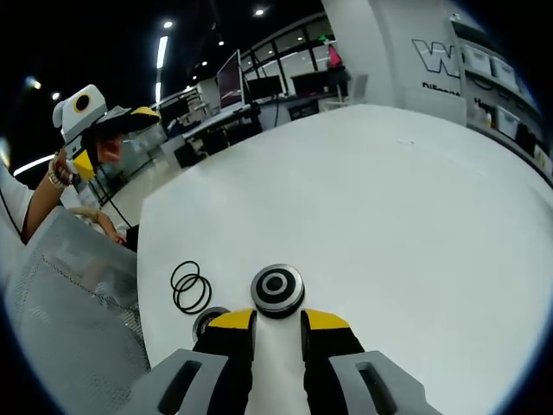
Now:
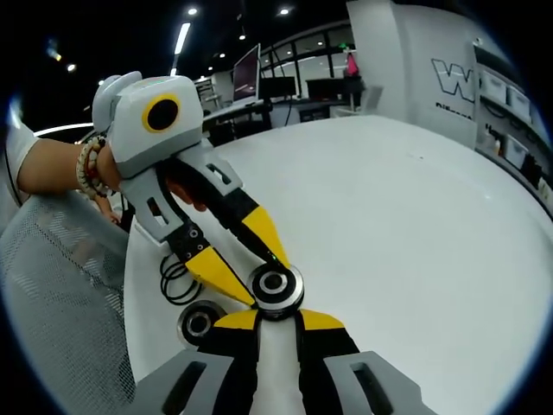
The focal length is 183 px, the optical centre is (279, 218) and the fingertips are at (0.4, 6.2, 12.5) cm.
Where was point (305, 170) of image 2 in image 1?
[297, 170]
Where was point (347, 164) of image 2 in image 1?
[338, 159]
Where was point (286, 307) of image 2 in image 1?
[287, 305]
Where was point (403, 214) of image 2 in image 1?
[397, 203]
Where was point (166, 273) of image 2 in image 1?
[177, 286]
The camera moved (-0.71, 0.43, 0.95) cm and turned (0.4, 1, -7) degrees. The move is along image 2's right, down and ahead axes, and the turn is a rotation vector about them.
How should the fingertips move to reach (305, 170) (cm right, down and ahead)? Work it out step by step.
In image 1: (297, 170)
Lens distortion: small
With the camera's turn undone = (297, 170) rotated by (-0.4, -1, 7) degrees = (299, 174)
Disparity in x = 299 − 305 = -6 px, too small to triangulate
Depth ≈ 29.8 cm
Right of the camera ≈ 4.4 cm
Down from the camera ≈ -8.1 cm
Offset = (right, down, depth) − fingertips = (4.4, -8.1, 29.8) − (0.4, 6.2, 12.5) = (4.0, -14.3, 17.3) cm
Would closing now pinch that exact spot? no
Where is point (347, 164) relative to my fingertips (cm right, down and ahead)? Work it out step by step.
In image 1: (338, 159)
Lens distortion: small
With the camera's turn undone = (338, 159) rotated by (-0.4, -1, 7) degrees = (341, 168)
Disparity in x = 341 − 347 = -6 px, too small to triangulate
Depth ≈ 30.3 cm
Right of the camera ≈ 12.4 cm
Down from the camera ≈ -9.8 cm
Offset = (right, down, depth) − fingertips = (12.4, -9.8, 30.3) − (0.4, 6.2, 12.5) = (12.0, -16.0, 17.8) cm
Would closing now pinch that exact spot? no
